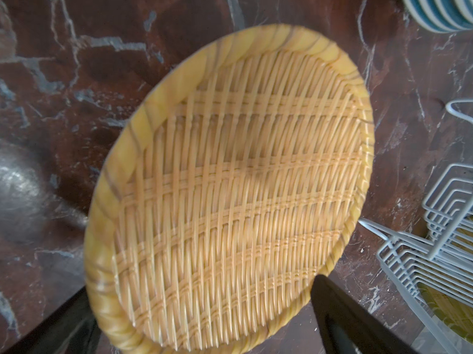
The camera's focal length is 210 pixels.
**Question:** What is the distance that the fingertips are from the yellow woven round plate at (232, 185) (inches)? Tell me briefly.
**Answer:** 2 in.

